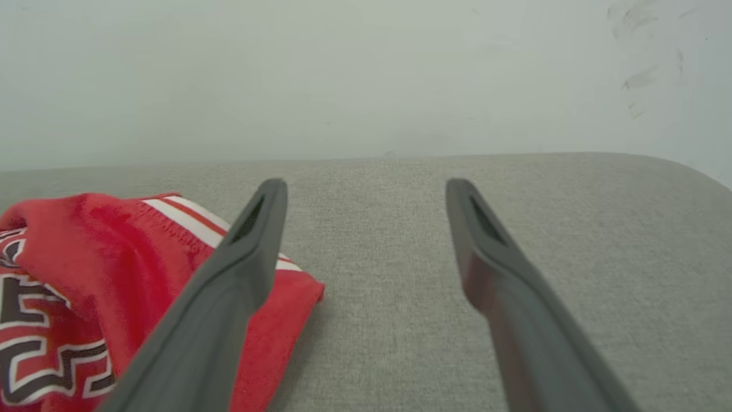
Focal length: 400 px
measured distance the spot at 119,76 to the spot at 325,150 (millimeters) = 324
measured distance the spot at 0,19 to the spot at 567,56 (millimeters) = 803
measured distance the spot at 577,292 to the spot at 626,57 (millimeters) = 438
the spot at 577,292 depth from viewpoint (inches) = 9.9
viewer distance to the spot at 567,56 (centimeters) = 52.7
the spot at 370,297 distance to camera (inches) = 9.7
